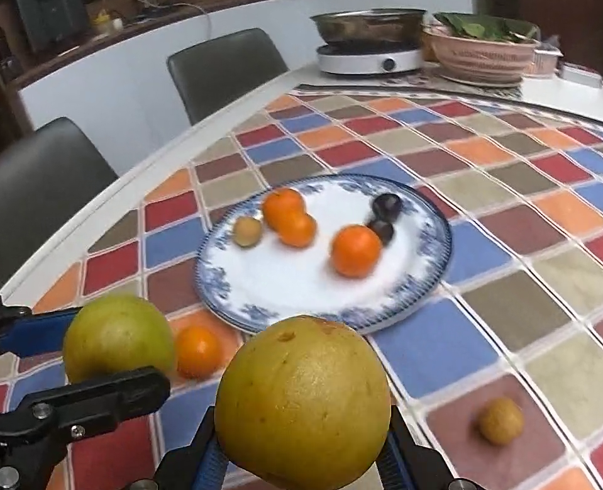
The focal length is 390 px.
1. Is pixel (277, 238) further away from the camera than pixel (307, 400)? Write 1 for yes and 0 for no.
1
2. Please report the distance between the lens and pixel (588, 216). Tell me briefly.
Depth: 32.5 centimeters.
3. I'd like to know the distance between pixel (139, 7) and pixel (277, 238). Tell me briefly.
Approximately 163.7 centimeters.
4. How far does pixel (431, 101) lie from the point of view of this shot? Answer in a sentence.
Pixel (431, 101) sits about 62.6 centimeters away.
